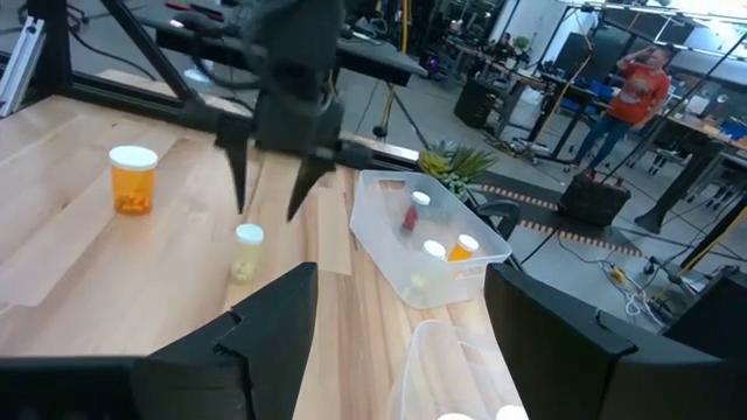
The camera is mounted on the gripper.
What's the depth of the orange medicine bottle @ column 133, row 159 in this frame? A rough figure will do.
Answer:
I'd estimate 15in.
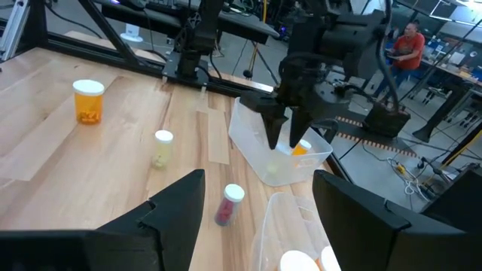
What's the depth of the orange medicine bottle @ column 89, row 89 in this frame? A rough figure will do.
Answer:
I'd estimate 15in.
